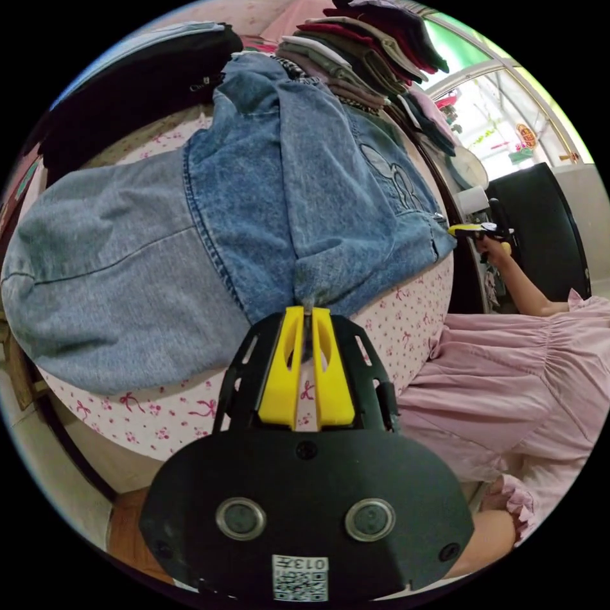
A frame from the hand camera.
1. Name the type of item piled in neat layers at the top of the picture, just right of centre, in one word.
Clothes
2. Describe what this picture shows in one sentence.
A fisheye view shows a black and yellow gripper in front of a blue denim garment spread on a surface with a pink bow pattern, with folded clothes behind it and a person in a pink dress on the right.
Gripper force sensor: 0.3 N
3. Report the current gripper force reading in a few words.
0.3 N
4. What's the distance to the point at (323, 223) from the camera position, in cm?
23.3 cm.
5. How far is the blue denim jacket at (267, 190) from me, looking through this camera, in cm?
20.7 cm.
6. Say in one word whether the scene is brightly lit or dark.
Bright
